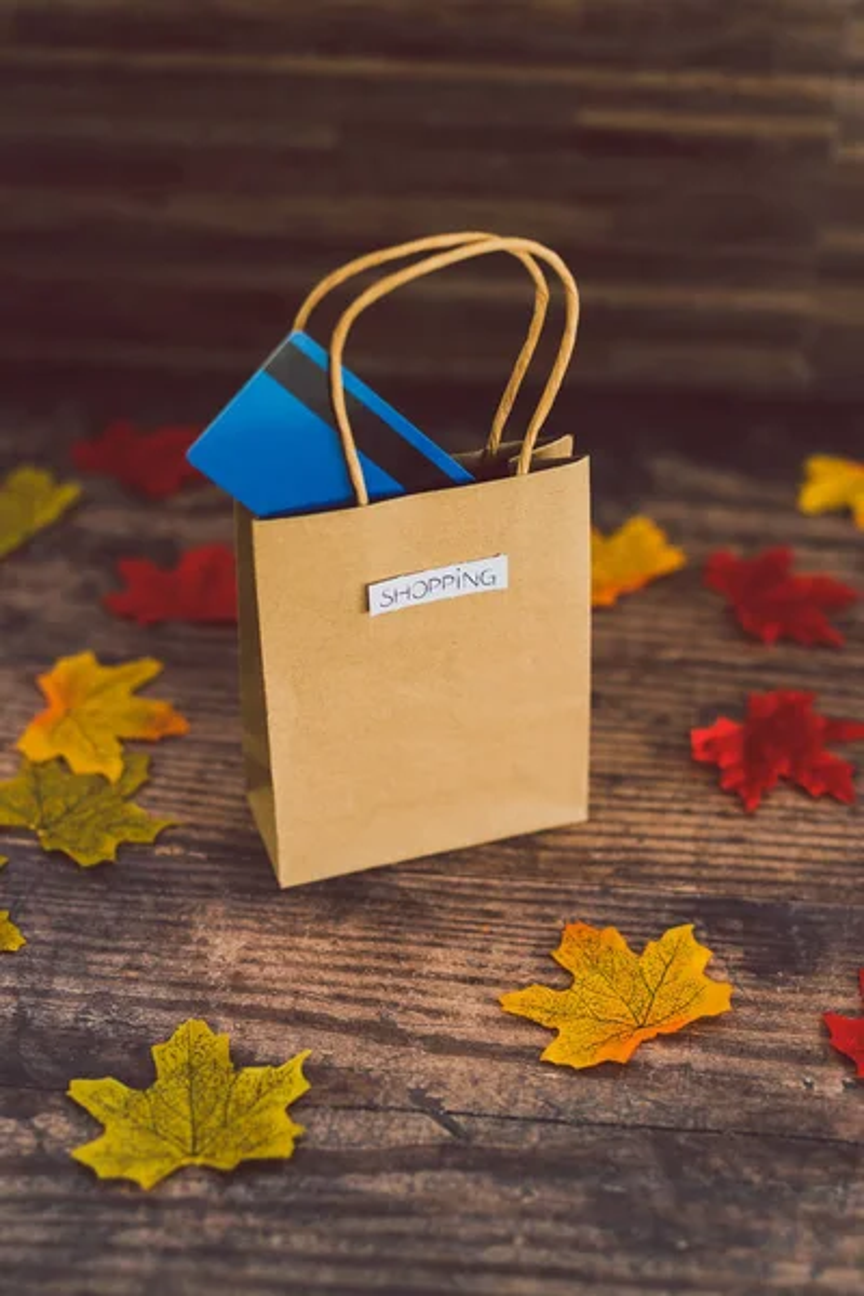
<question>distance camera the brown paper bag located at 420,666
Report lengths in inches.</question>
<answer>29.7 in</answer>
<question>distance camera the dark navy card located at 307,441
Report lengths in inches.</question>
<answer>28.3 in</answer>
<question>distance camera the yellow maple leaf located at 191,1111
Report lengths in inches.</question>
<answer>27.8 in</answer>
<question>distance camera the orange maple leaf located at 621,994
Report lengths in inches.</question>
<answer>29.3 in</answer>
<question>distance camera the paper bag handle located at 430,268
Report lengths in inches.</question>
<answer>26.8 in</answer>
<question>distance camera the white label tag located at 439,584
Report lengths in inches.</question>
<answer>29.2 in</answer>
